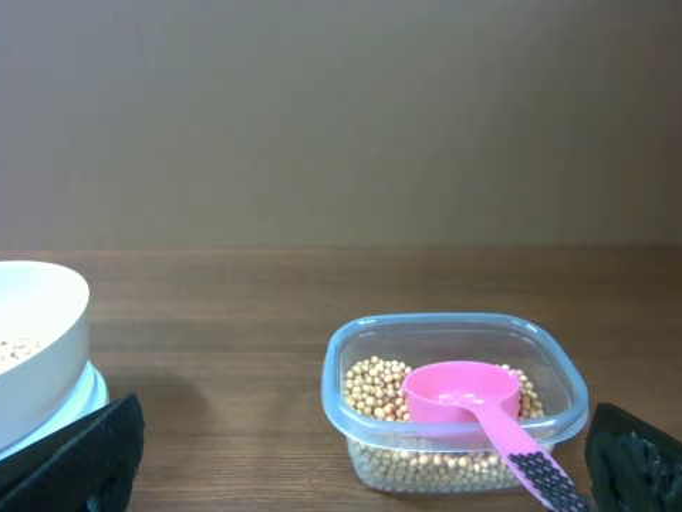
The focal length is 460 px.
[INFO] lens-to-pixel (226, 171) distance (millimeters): 595
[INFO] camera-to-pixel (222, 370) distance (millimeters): 403
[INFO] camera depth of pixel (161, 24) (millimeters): 522
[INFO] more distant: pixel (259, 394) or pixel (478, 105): pixel (478, 105)
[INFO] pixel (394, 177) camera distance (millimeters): 598
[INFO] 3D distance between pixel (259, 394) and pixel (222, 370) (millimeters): 47
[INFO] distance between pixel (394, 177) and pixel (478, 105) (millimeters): 135
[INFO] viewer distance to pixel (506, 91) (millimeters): 552
